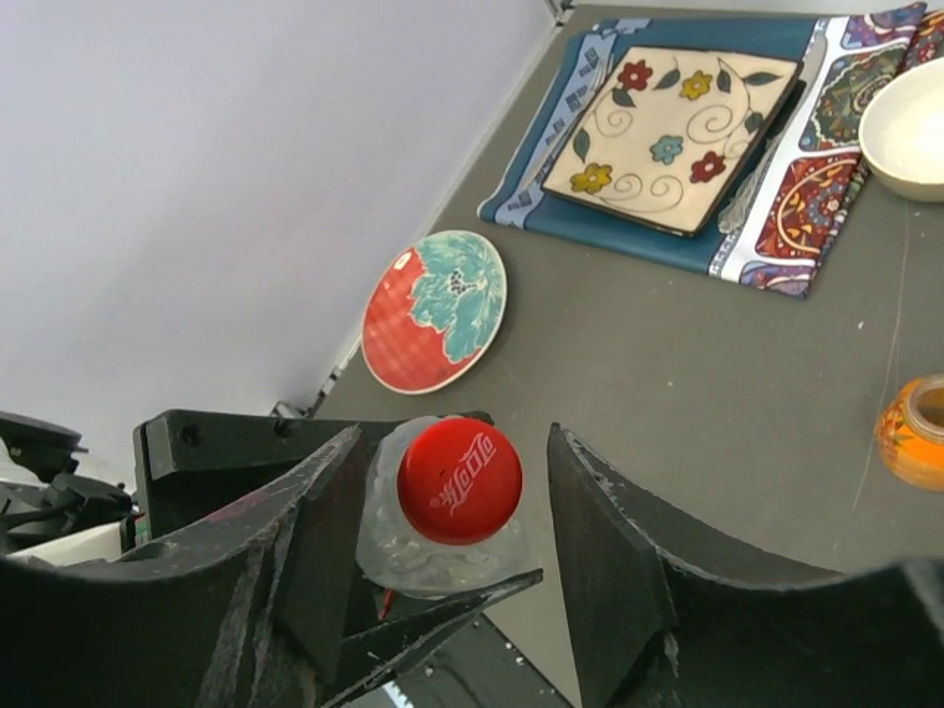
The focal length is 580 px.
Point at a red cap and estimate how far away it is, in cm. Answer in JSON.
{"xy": [460, 483], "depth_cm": 13.5}
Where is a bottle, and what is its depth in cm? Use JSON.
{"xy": [440, 531], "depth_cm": 13.3}
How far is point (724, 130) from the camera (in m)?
0.59
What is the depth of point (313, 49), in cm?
66.6
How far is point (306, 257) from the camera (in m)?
0.77
